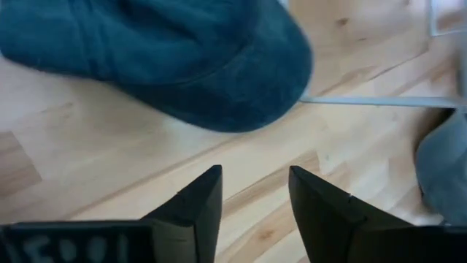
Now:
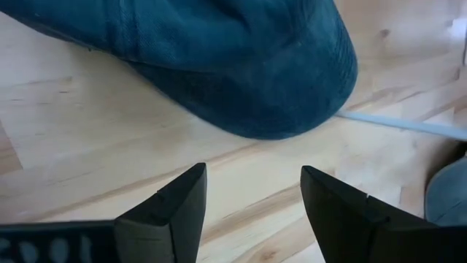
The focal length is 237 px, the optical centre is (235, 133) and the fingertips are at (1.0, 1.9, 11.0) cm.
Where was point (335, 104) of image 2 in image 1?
[296, 92]
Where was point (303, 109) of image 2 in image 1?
[268, 100]
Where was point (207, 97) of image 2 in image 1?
[184, 103]
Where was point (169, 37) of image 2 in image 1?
[140, 61]
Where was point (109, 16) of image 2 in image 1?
[90, 53]
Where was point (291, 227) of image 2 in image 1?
[282, 209]
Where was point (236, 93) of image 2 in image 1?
[206, 95]
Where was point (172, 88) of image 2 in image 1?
[153, 100]
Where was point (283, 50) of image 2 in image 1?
[237, 54]
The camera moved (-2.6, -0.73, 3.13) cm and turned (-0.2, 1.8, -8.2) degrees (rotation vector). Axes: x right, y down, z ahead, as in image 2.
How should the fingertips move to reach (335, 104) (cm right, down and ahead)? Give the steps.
Match in image 1: (296, 92)
Lens distortion: small
Corrected for the turn = (296, 92) rotated by (0.2, -1.8, 8.2) degrees = (293, 100)
Parallax in x = 293 − 335 = -42 px
Pixels from centre = 293 − 235 = 58 px
Depth = (focal length × move right − pixels from centre × move ahead) ÷ parallax = (237 × (-2.6) − 58 × 3.13) ÷ (-42) = (-616.2 − 181.54) ÷ (-42) = -797.74 ÷ (-42) = 19.0 cm
Right of the camera = (x − centre x) × depth ÷ focal length = (335 − 235) × 19.0 ÷ 237 = 8.0 cm
Down from the camera = (y − centre y) × depth ÷ focal length = (104 − 133) × 19.0 ÷ 237 = -2.3 cm
From the fingertips = (right, down, depth) − fingertips = (8.0, -2.3, 19.0) − (1.0, 1.9, 11.0) = (7.0, -4.2, 8.0) cm
Would the fingertips close on that exact spot? no
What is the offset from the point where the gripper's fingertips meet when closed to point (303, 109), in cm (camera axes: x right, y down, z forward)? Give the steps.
Match in image 1: (268, 100)
Lens distortion: small
Corrected for the turn = (268, 100) rotated by (0.2, -1.8, 8.2) degrees = (265, 104)
Parallax in x = 265 − 303 = -38 px
Pixels from centre = 265 − 235 = 30 px
Depth = (focal length × move right − pixels from centre × move ahead) ÷ parallax = (237 × (-2.6) − 30 × 3.13) ÷ (-38) = (-616.2 − 93.9) ÷ (-38) = -710.1 ÷ (-38) = 18.7 cm
Right of the camera = (x − centre x) × depth ÷ focal length = (303 − 235) × 18.7 ÷ 237 = 5.4 cm
Down from the camera = (y − centre y) × depth ÷ focal length = (109 − 133) × 18.7 ÷ 237 = -1.9 cm
From the fingertips = (right, down, depth) − fingertips = (5.4, -1.9, 18.7) − (1.0, 1.9, 11.0) = (4.4, -3.8, 7.7) cm
Would the fingertips close on that exact spot? no
